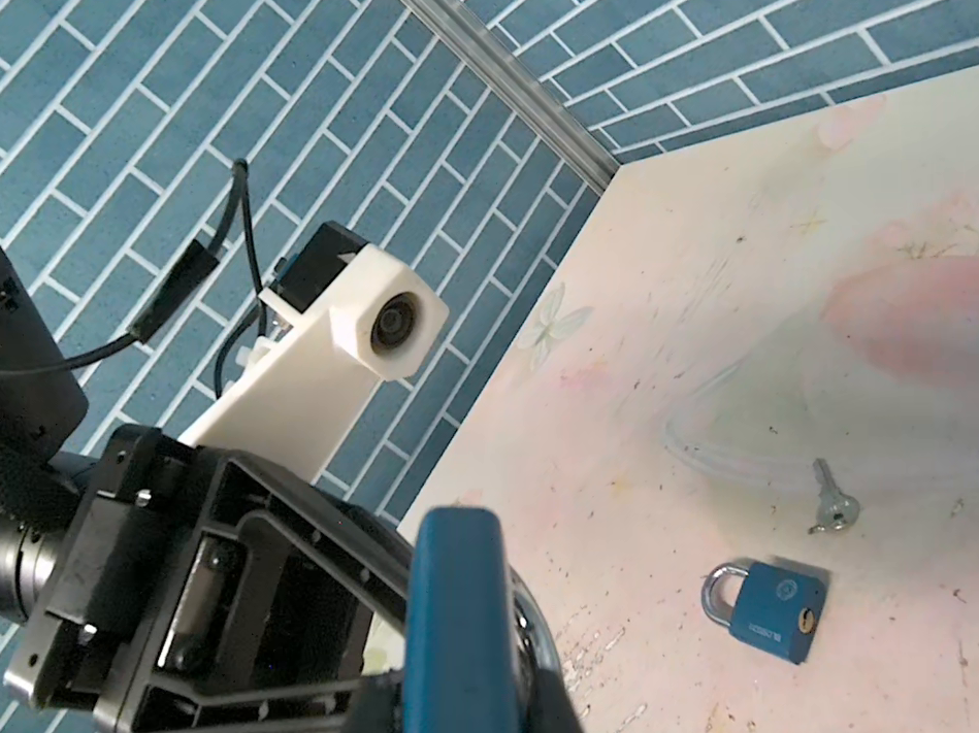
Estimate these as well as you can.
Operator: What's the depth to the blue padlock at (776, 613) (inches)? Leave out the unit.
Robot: 13.0
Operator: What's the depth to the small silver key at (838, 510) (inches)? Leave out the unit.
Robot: 13.8
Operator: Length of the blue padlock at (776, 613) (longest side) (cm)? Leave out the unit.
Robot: 6.3
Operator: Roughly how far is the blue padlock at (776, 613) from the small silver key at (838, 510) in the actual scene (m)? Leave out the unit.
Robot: 0.061
